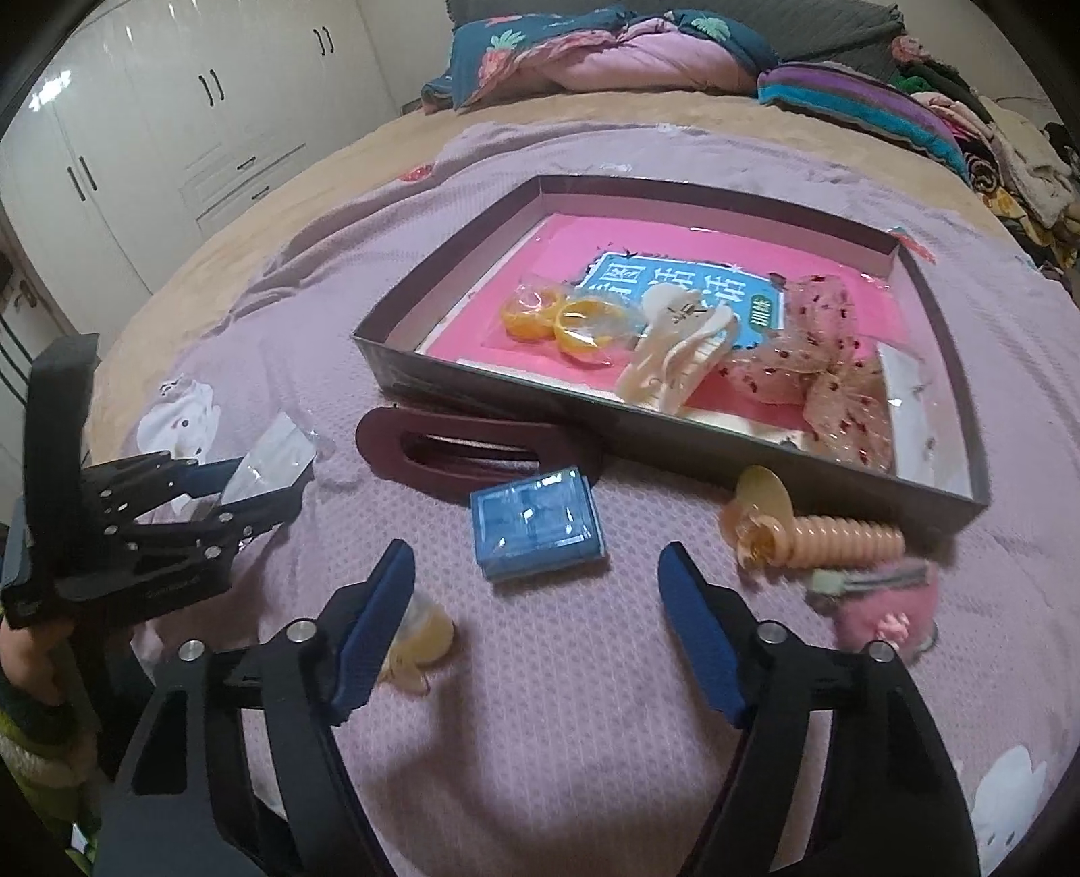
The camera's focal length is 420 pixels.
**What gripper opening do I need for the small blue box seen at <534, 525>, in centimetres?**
4.2 centimetres

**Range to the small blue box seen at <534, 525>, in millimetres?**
137 millimetres

